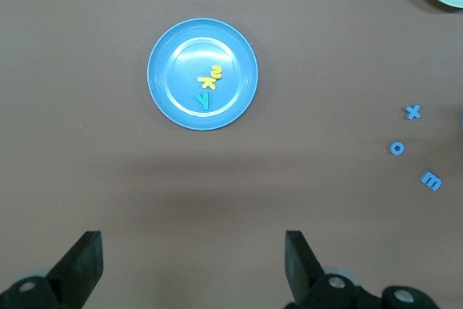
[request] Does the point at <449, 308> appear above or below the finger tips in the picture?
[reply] below
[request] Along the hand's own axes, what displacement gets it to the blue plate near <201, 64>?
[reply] 1.3 centimeters left, 12.8 centimeters up, 41.5 centimeters forward
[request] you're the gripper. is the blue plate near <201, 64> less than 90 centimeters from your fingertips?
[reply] yes
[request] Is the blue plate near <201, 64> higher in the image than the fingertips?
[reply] yes
